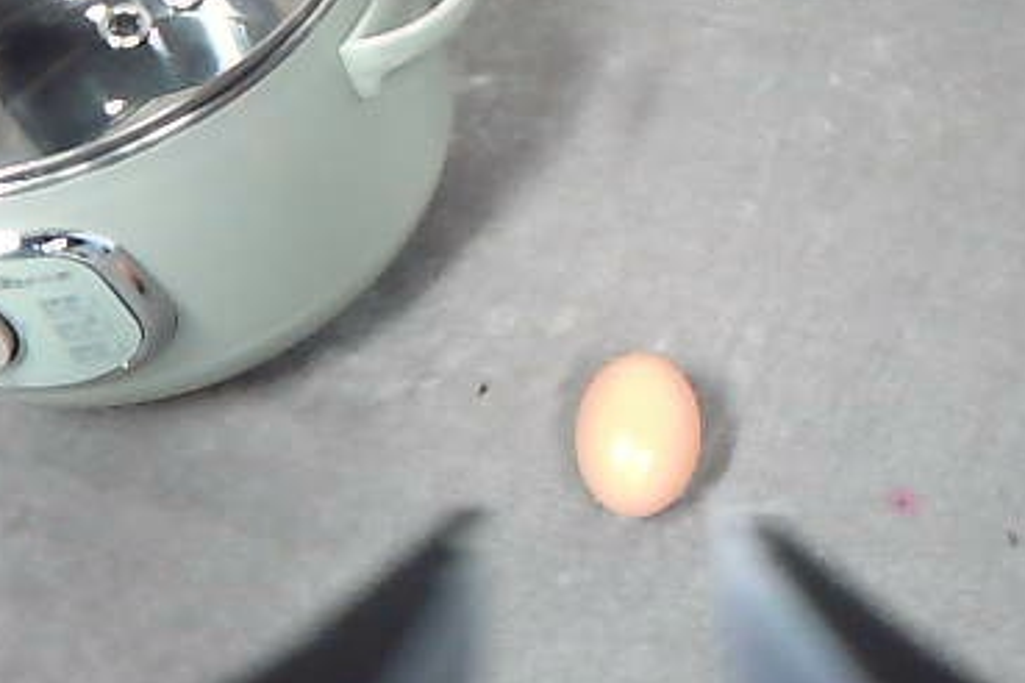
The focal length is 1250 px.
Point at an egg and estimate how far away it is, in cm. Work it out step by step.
Pixel: (637, 440)
Edge pixels: (638, 353), (638, 515)
Size in pixels = 515 - 353 = 162 px
Real size ≈ 5.5 cm
Distance = focal length × real size / size in pixels = 1250 × 5.5 / 162 = 42.4 cm
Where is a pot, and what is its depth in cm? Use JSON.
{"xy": [87, 87], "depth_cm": 50.2}
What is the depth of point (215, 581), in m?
0.433
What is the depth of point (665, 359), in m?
0.465
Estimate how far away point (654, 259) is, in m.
0.494
